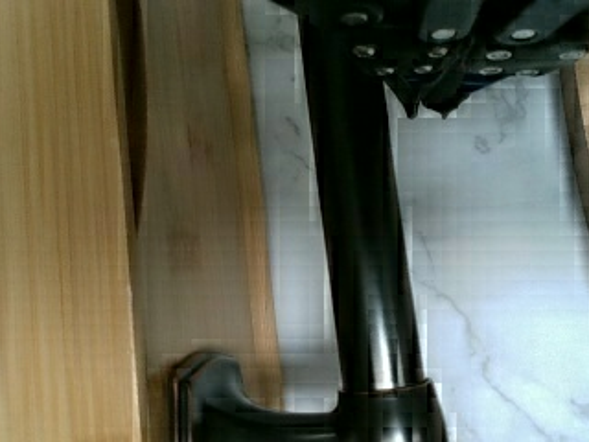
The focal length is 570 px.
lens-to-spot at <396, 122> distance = 0.219 metres.
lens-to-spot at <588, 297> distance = 0.199 metres.
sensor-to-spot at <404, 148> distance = 0.217 metres.
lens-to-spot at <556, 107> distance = 0.206 metres.
